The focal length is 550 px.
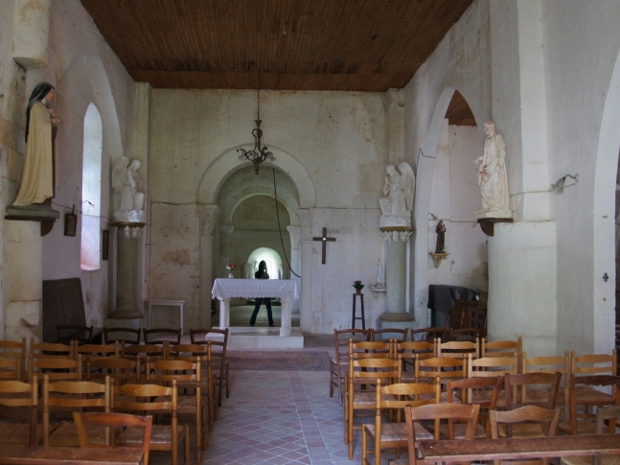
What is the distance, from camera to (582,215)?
18.2 ft

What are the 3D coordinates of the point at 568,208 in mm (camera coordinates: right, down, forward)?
(2708, -251, 5816)

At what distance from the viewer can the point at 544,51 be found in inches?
247

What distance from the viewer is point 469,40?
8.01 metres

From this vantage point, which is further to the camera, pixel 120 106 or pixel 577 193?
pixel 120 106

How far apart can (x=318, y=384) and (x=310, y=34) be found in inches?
220

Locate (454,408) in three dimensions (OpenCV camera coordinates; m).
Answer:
(0.78, 0.95, 2.96)

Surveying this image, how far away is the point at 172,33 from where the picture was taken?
9.00 metres

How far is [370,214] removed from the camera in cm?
1184

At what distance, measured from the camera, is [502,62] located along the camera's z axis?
6.68 meters

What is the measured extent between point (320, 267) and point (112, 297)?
167 inches

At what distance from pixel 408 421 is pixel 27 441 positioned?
2416 mm

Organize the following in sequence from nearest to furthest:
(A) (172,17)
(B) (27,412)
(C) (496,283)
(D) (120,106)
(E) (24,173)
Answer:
(B) (27,412) → (E) (24,173) → (C) (496,283) → (A) (172,17) → (D) (120,106)

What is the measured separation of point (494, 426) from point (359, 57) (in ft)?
27.0

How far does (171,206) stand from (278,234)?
7.47m

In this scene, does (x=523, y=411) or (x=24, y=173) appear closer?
(x=523, y=411)

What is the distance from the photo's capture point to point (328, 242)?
11731 mm

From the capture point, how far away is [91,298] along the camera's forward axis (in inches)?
359

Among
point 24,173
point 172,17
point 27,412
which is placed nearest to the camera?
point 27,412

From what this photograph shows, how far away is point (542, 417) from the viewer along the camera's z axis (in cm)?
293

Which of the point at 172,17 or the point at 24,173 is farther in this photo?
the point at 172,17

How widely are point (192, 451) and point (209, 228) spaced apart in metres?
7.53

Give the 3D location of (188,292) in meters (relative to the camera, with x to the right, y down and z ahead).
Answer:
(-2.53, 1.26, 11.36)
